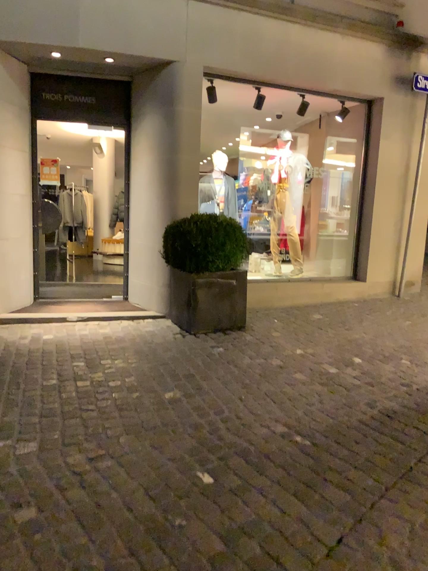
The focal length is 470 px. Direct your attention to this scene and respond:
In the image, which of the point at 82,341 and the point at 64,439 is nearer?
the point at 64,439

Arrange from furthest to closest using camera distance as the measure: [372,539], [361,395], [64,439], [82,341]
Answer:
[82,341]
[361,395]
[64,439]
[372,539]

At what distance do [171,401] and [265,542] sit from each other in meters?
1.32

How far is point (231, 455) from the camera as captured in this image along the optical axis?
2.39 meters

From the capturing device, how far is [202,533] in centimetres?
183

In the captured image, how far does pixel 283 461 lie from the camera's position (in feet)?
7.66

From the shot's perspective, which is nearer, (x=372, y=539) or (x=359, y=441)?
(x=372, y=539)

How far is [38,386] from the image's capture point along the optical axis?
3.19 metres

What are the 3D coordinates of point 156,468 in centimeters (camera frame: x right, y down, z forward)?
(-27, 90, 225)

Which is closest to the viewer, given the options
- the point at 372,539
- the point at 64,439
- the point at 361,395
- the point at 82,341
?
the point at 372,539

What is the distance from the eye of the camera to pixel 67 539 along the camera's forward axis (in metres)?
1.77

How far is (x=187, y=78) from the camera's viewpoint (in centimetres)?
482

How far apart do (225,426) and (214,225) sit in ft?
7.10

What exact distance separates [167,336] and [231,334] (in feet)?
2.02

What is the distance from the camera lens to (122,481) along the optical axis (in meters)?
2.14

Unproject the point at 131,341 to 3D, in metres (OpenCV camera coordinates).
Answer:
(-0.74, 0.56, 4.28)

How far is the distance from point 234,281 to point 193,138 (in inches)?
61.4

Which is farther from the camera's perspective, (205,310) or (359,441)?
(205,310)

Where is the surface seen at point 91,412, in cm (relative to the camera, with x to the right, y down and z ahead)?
(-72, 79, 281)

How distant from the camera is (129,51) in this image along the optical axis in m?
4.55

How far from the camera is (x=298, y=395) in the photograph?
3.15 meters

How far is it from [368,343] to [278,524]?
2703 millimetres

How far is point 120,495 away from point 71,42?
13.4ft
